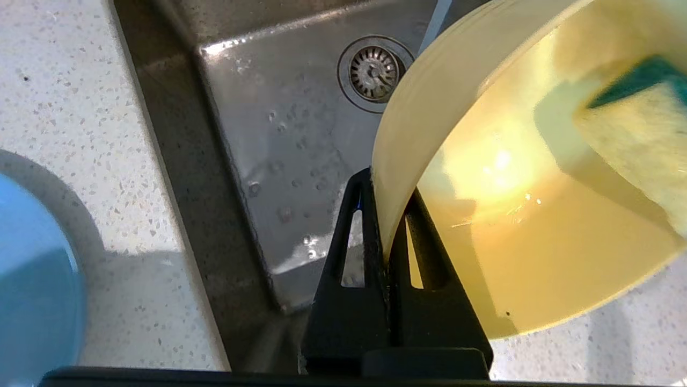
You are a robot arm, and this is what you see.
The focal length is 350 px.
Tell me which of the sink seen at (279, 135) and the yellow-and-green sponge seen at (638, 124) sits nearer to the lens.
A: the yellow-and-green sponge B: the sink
A
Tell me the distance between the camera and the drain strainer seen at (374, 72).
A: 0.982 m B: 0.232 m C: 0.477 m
C
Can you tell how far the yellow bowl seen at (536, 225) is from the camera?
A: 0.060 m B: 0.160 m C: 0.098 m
B
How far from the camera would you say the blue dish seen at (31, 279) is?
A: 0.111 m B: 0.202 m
B
